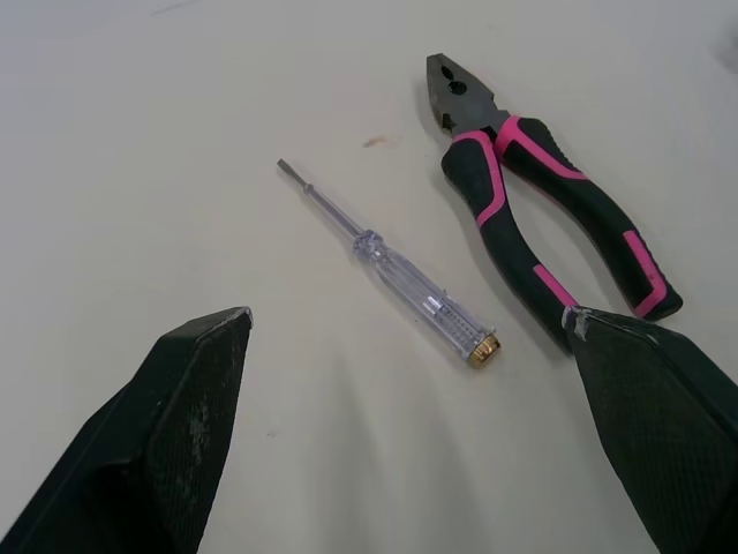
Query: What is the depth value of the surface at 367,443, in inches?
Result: The surface at 367,443 sits about 6.0 in away.
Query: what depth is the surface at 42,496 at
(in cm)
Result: Approximately 5.3 cm.
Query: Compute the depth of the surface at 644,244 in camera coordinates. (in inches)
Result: It's 6.5 in away.
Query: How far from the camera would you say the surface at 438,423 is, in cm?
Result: Its depth is about 15.5 cm.
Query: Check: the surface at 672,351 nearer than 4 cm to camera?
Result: No
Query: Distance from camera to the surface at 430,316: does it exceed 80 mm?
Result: Yes
